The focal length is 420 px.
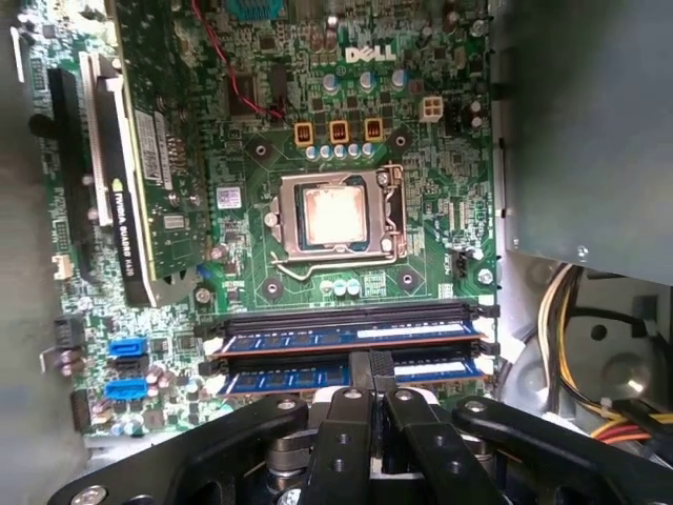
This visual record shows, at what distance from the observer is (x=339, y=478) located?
0.078 meters

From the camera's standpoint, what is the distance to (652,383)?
0.249m

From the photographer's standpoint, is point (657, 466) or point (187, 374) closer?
point (657, 466)

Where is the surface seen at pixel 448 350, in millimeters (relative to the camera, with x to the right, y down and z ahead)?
(60, 51, 224)

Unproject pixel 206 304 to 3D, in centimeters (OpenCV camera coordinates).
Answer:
(-7.3, 2.7, 23.3)

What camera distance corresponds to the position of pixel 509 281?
24.1 centimetres

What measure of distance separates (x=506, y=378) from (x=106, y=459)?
247mm

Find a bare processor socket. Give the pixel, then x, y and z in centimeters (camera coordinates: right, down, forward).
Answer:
(333,215), at (-0.2, -2.2, 22.3)

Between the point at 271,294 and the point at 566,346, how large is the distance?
176mm

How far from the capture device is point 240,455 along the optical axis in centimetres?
9.9

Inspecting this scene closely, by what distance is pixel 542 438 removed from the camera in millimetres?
96

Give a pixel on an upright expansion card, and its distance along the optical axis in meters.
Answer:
(131, 167), 0.155 meters

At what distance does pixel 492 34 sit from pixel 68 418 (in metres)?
0.316

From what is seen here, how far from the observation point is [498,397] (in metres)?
0.242

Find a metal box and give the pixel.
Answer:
[590,125]

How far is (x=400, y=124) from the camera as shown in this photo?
0.729 ft

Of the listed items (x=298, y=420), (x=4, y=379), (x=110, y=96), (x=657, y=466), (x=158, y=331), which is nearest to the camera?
(x=657, y=466)

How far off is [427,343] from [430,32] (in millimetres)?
162

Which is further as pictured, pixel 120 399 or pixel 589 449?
pixel 120 399

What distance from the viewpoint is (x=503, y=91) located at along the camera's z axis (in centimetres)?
22.8

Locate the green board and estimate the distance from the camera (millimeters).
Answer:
(421,159), 224 millimeters
